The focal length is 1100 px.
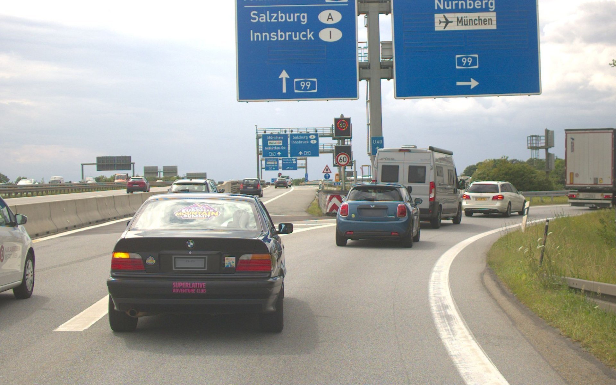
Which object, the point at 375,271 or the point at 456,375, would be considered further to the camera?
the point at 375,271

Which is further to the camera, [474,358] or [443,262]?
[443,262]

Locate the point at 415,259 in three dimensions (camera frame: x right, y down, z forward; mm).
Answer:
(2075, 1336, 20809)

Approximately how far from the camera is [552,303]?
12682mm

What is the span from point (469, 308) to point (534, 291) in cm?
170

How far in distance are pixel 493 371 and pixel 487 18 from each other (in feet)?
147

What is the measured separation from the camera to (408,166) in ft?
111

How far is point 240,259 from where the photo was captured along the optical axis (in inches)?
383

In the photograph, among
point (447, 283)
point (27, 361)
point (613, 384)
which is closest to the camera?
point (613, 384)

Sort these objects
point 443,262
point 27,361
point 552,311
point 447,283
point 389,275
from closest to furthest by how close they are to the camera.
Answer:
point 27,361
point 552,311
point 447,283
point 389,275
point 443,262

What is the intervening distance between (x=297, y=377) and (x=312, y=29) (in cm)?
4446

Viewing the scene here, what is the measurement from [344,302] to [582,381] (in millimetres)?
5315

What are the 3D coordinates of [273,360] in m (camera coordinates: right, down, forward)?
(-0.27, 1.44, 9.22)

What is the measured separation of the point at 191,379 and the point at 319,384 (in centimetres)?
102

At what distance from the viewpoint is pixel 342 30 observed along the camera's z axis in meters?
51.9

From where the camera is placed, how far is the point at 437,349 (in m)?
9.90

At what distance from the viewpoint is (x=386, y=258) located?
21036 millimetres

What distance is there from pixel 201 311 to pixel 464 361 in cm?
233

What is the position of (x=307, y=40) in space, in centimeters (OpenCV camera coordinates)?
(7, -692, 5187)

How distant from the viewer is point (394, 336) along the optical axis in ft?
35.0

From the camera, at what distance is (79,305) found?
42.9 feet

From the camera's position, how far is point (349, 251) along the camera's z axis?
22.5m

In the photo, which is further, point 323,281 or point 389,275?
point 389,275
